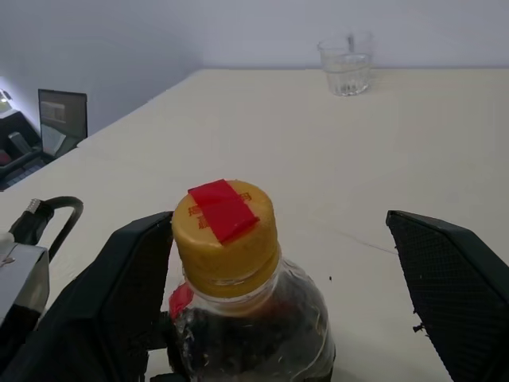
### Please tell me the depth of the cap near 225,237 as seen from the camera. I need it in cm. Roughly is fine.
About 8 cm

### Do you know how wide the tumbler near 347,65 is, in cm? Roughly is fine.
About 8 cm

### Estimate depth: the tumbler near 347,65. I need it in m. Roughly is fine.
About 0.48 m

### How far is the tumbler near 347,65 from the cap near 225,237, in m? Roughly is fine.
About 0.48 m

